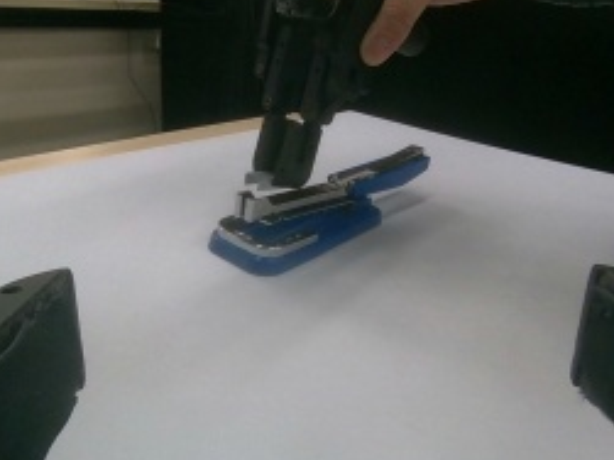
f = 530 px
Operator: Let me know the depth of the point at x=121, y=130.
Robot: around 172.9 centimetres
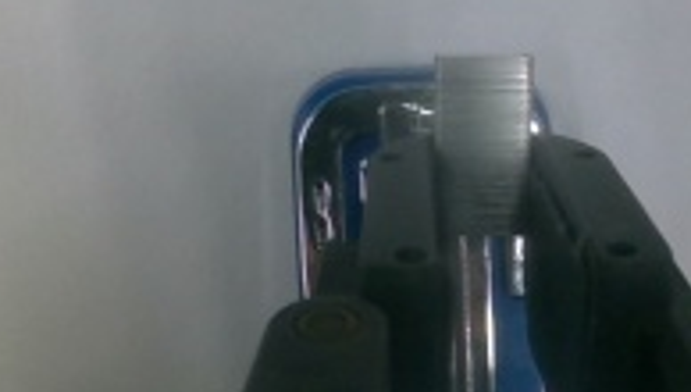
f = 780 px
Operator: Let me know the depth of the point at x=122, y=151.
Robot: around 18.4 centimetres
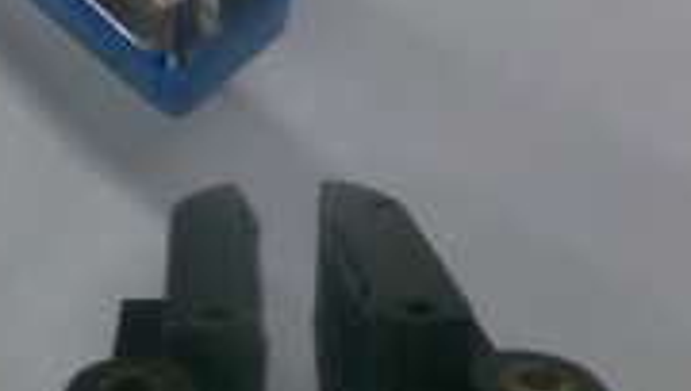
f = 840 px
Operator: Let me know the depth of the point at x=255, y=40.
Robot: around 11.1 centimetres
